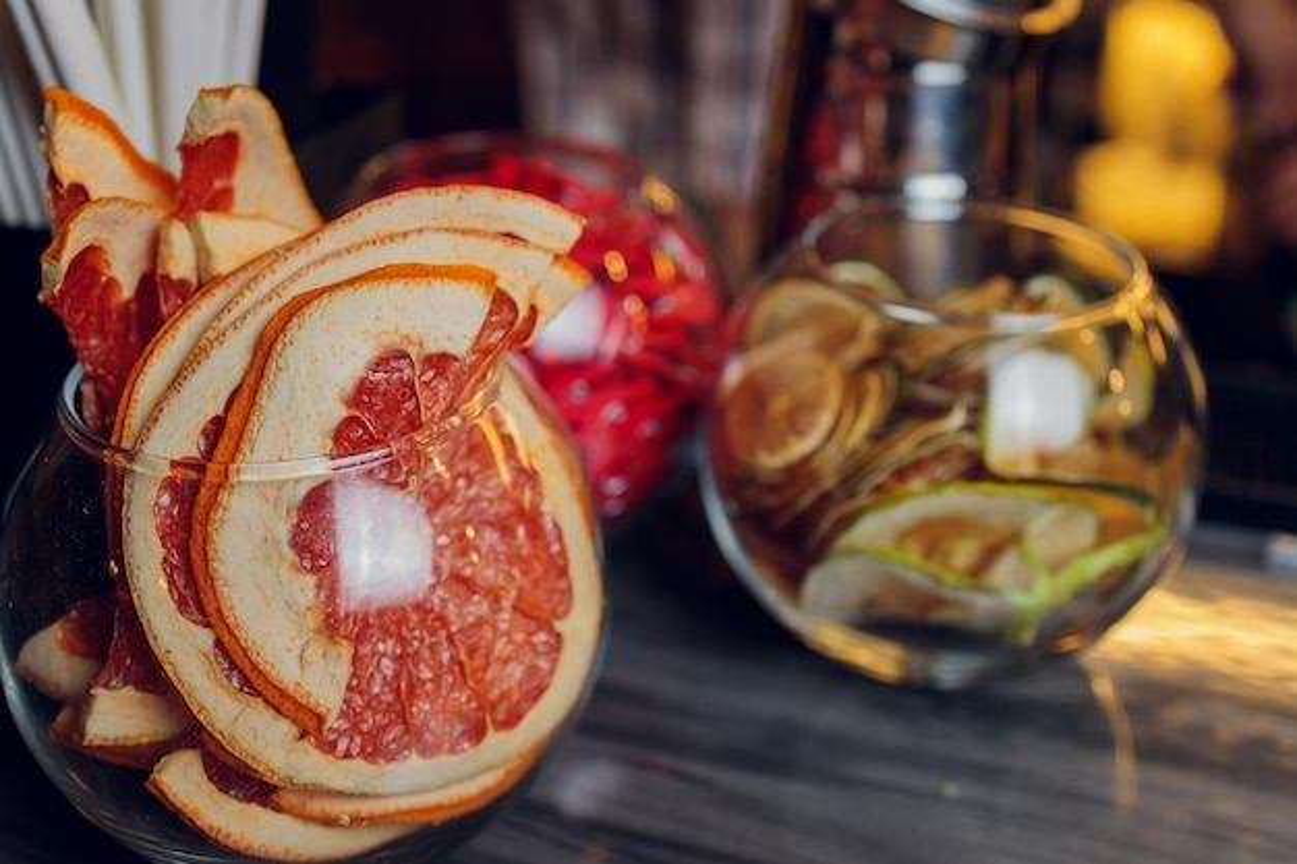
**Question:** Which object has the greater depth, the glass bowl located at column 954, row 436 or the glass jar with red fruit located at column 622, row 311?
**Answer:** the glass jar with red fruit

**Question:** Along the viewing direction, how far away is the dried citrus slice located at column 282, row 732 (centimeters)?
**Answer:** 46.4cm

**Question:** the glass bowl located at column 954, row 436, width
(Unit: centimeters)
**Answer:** 12.5cm

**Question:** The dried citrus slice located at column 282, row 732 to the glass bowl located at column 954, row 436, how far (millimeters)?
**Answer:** 182mm

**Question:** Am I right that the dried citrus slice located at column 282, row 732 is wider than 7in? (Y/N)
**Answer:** N

